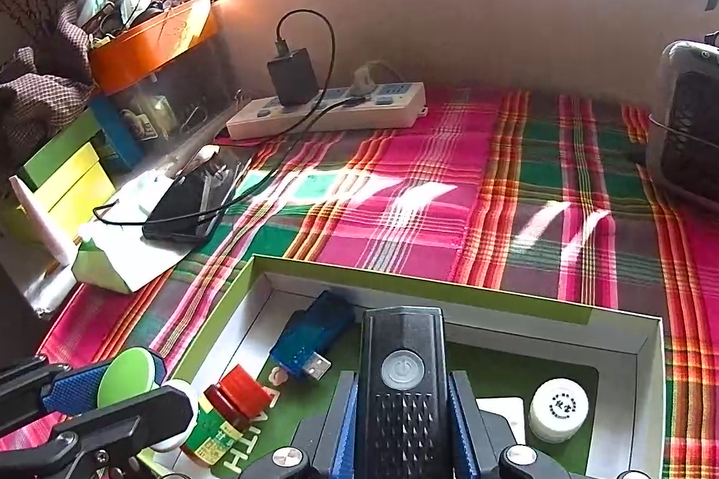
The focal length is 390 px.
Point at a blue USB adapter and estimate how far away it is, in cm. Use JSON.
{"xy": [311, 333], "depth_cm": 21.3}
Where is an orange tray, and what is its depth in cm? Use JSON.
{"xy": [152, 43], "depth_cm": 37.3}
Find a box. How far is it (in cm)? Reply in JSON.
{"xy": [645, 368], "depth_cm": 16.4}
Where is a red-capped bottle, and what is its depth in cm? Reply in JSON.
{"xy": [223, 421], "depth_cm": 17.1}
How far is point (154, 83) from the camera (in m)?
0.42
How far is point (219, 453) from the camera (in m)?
0.17
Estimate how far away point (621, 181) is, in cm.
28.1
